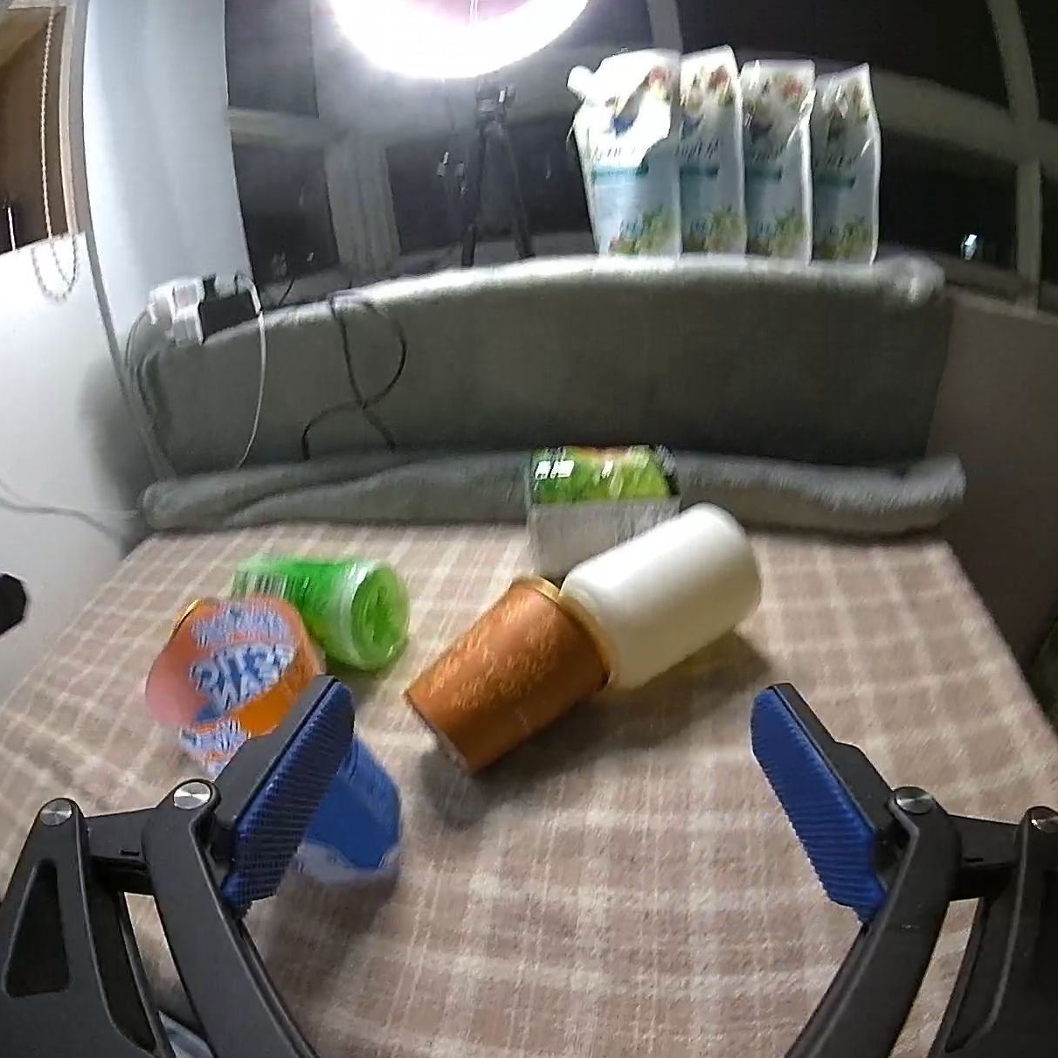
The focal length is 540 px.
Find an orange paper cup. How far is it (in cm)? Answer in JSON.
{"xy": [527, 663], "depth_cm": 23.6}
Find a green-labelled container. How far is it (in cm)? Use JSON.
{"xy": [352, 604], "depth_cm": 28.2}
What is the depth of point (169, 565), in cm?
44.4
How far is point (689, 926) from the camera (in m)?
0.166
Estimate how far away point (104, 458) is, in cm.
48.0
